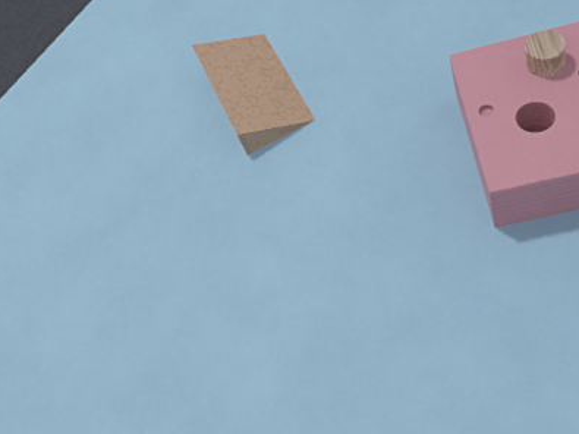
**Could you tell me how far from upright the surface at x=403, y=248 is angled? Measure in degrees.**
90 deg

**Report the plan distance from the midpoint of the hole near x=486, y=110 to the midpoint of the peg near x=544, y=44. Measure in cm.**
5 cm

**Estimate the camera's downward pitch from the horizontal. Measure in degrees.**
57 deg

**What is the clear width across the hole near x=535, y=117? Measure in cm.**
2 cm

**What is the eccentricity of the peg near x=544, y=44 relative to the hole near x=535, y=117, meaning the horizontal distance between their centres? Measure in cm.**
4 cm

